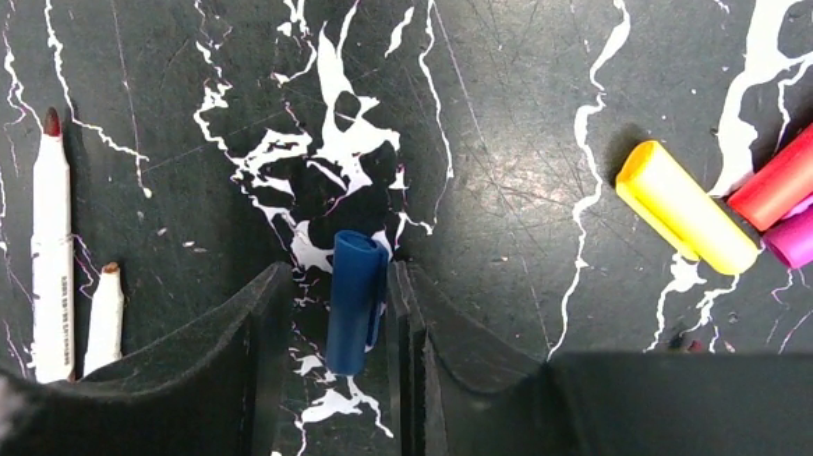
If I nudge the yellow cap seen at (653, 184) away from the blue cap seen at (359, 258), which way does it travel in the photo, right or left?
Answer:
Right.
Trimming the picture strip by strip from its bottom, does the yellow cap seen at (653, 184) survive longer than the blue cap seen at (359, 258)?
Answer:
Yes.
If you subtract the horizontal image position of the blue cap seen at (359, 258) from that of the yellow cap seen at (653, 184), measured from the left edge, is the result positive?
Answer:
Yes.
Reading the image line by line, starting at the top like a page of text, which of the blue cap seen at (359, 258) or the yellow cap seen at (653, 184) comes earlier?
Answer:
The yellow cap.
